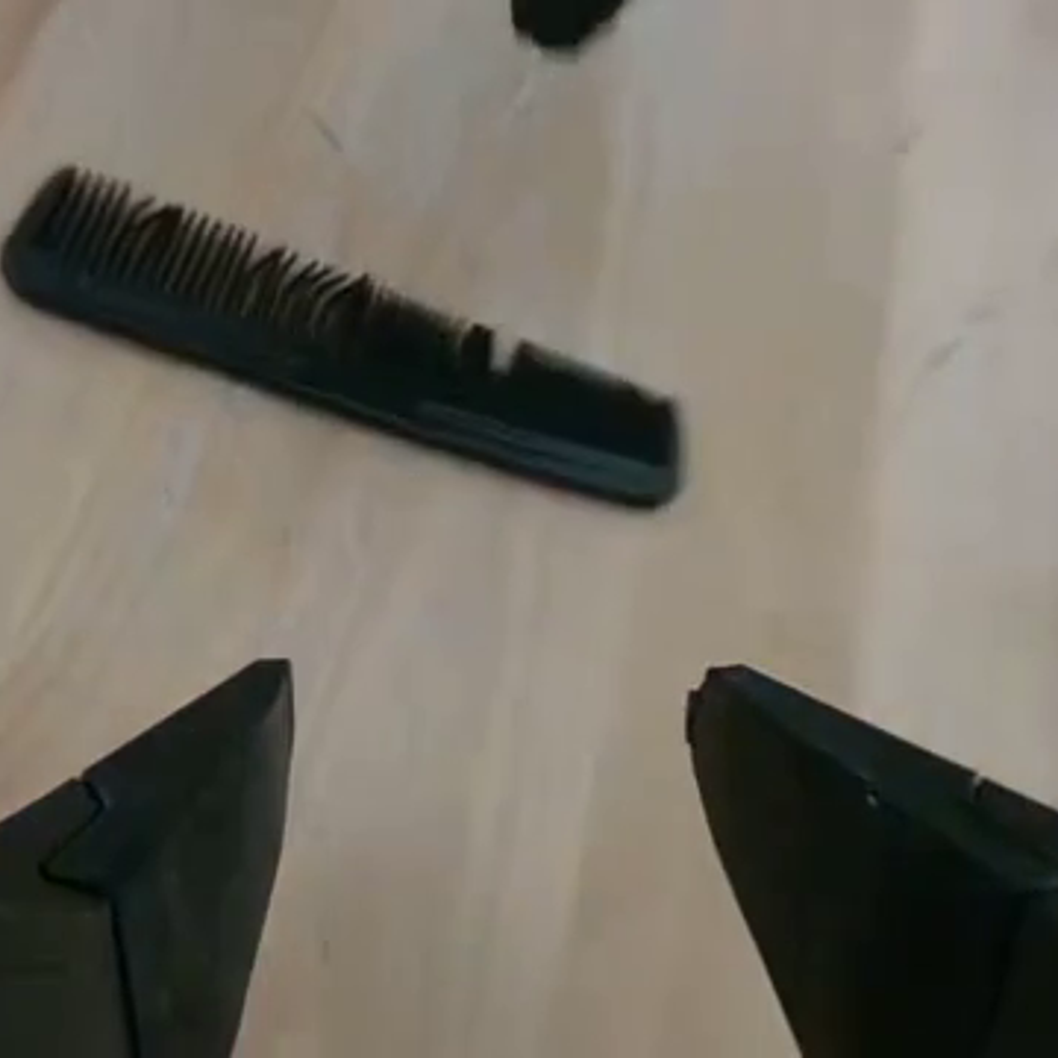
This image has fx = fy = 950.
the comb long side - 5.2 inches
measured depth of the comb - 7.0 inches
